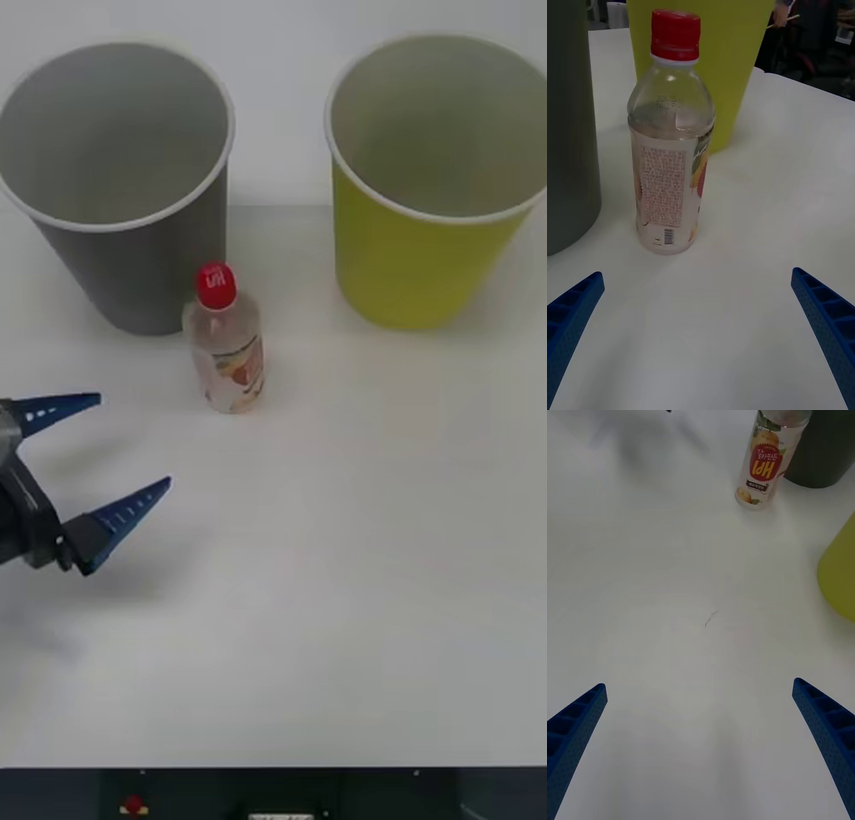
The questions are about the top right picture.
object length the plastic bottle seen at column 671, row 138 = 20.7cm.
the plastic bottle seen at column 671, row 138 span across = 6.1cm.
